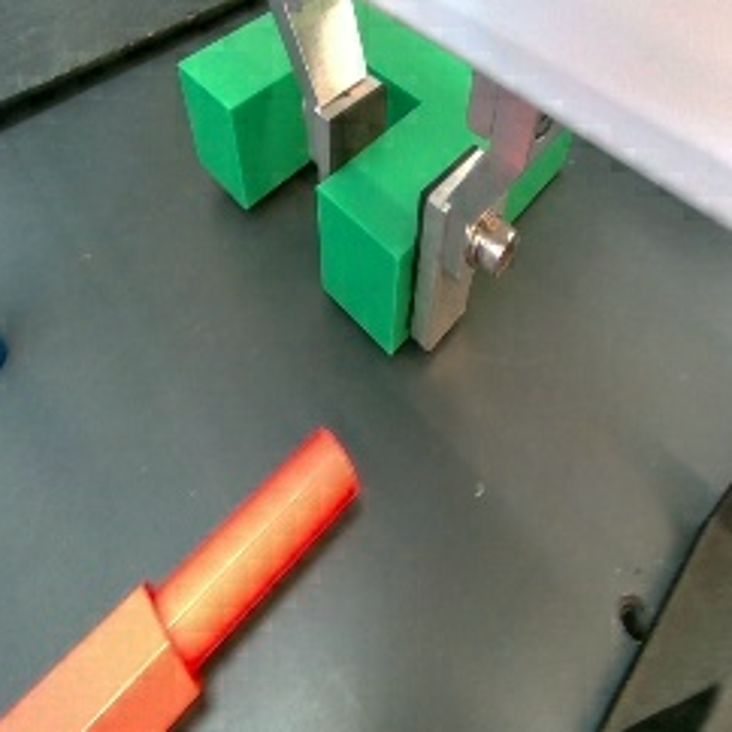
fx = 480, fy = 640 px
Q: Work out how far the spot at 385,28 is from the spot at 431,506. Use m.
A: 0.134 m
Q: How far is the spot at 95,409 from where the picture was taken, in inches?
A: 5.3 in
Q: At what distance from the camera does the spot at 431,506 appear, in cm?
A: 12.0 cm
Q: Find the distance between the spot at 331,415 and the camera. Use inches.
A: 5.2 in
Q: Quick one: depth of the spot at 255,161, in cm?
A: 16.6 cm
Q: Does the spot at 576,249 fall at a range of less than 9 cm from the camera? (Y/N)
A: N
